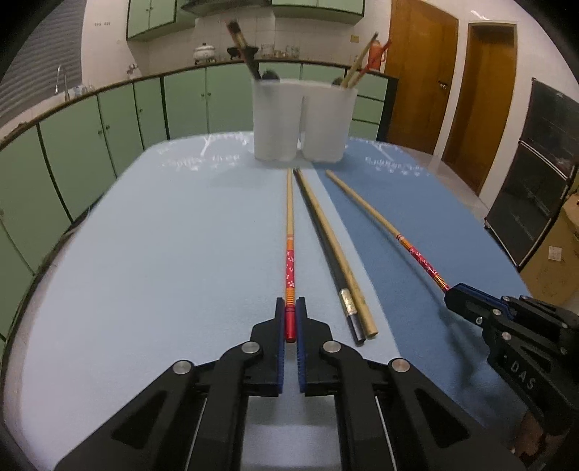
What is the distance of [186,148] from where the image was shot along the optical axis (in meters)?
0.354

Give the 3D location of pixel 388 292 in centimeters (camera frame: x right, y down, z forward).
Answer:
(7.8, 3.6, 16.0)

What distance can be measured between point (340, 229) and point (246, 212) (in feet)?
0.311

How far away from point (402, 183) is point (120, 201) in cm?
41.3

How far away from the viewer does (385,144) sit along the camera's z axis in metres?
0.442

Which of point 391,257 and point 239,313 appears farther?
point 391,257

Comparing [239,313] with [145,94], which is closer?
[239,313]

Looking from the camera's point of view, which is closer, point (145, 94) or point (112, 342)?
point (112, 342)

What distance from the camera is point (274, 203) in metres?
0.236

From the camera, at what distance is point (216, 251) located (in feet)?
0.592

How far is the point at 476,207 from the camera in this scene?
1389 millimetres

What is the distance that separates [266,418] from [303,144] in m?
0.342

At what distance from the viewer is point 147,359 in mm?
108

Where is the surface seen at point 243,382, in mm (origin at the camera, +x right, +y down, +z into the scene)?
(-16, 46, 64)

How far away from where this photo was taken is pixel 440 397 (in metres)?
0.045

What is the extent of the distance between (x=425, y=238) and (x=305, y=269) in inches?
5.71

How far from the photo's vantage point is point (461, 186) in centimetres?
164.4

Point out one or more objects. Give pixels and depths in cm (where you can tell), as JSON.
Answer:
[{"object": "black chopstick", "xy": [318, 225], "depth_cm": 20.8}, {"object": "patterned chopstick", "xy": [290, 225], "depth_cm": 20.1}, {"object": "table", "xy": [109, 254], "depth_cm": 16.8}, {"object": "plain bamboo chopstick", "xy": [337, 250], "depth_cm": 18.2}, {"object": "cardboard box", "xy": [554, 261]}, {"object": "black appliance", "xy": [536, 174]}]
